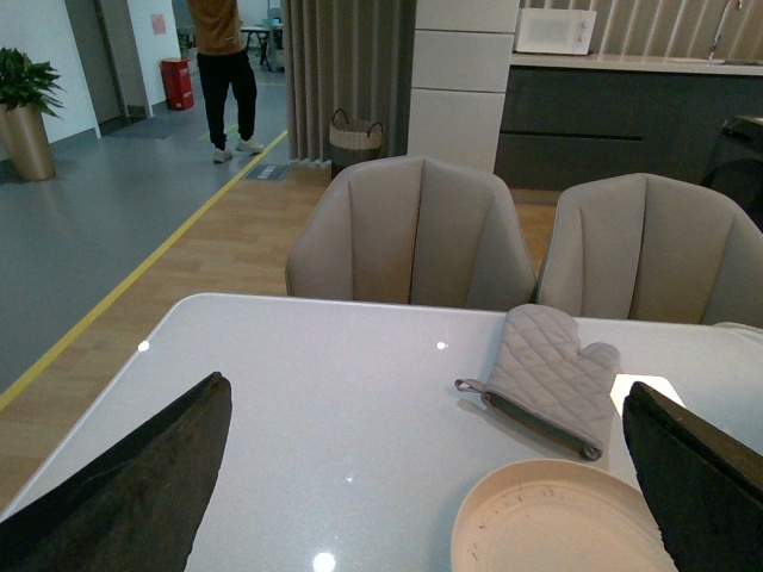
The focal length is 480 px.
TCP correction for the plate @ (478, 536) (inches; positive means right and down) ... [+3.1, +13.1]
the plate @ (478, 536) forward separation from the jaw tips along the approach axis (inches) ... 7.1
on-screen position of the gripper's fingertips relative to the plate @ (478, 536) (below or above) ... above
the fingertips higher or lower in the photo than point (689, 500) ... higher
